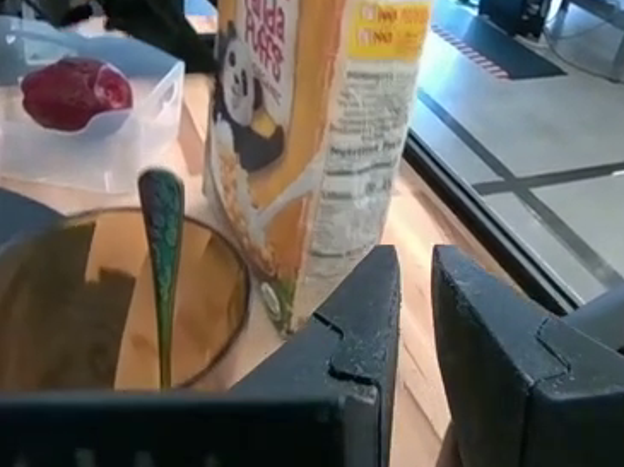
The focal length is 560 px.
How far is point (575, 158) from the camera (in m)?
2.39
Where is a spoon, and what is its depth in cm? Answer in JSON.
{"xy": [161, 192], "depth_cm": 20.4}
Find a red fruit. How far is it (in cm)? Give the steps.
Position in the image: (77, 89)
Edges: (27, 112), (120, 73)
Size in pixels = sqrt((120 - 27)^2 + (112 - 73)^2) = 101 px
True size ≈ 8.4 cm
Distance = focal length * true size / size in pixels = 560 * 8.4 / 101 = 46.6 cm
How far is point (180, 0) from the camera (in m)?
0.37
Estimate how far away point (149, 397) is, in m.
0.04
